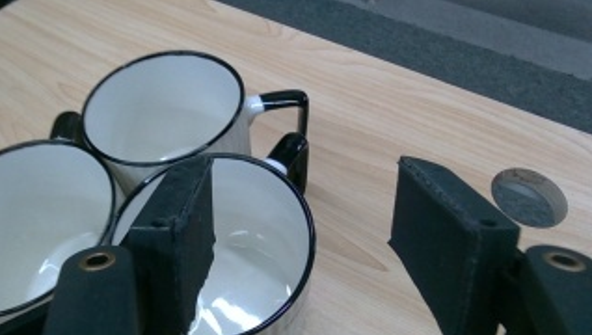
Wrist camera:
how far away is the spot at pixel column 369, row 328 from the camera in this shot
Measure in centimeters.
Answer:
About 23.9 cm.
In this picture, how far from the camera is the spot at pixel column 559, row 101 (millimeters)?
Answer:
About 1195 mm.
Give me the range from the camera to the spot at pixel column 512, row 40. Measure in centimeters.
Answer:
About 135.7 cm.
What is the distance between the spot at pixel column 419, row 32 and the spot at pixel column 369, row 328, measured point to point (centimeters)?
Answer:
About 132.1 cm.
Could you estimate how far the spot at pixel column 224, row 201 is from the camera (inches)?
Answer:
About 8.3 in.
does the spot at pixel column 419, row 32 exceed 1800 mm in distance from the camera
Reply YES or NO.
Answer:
NO.
